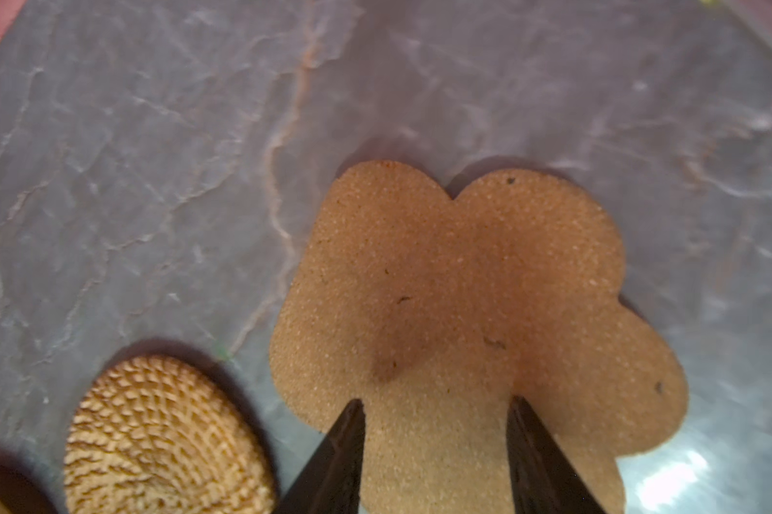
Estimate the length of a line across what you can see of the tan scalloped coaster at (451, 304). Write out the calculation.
True size ≈ 12.7 cm
Edges: (270, 345), (671, 351)
Size in pixels = √((671 − 270)² + (351 − 345)²) = 401 px
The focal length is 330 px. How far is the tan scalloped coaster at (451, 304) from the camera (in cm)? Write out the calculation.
Distance from the camera = focal length × true size ÷ size in pixels = 330 × 12.7 ÷ 401 = 10.5 cm
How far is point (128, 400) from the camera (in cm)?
13.5
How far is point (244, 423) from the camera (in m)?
0.124
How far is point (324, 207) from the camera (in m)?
0.112
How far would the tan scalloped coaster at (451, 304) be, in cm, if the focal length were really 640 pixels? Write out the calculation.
Distance from the camera = focal length × true size ÷ size in pixels = 640 × 12.7 ÷ 401 = 20.3 cm
